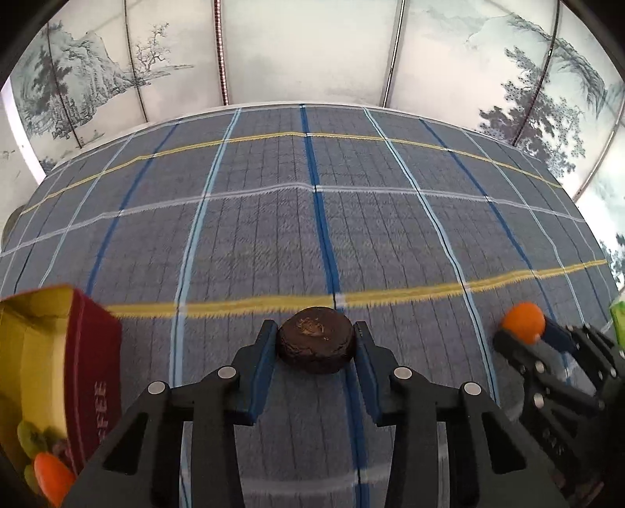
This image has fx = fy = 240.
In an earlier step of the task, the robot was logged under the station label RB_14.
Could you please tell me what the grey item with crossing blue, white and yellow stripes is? A plaid cloth
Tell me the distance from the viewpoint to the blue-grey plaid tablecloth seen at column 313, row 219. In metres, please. The depth is 0.18 m.
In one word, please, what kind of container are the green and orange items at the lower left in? Box
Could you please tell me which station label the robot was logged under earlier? The robot was logged under the station label RB_14.
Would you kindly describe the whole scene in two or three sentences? A black gripper holds a dark brown round object above a grey plaid cloth with blue, white and yellow stripes. At the left is a red box with a yellow interior holding orange and green items, and at the right is another black gripper beside an orange object. Pale panels painted with trees and mountains stand in the background.
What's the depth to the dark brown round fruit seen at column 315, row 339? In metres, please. The camera is 0.10 m from the dark brown round fruit seen at column 315, row 339.
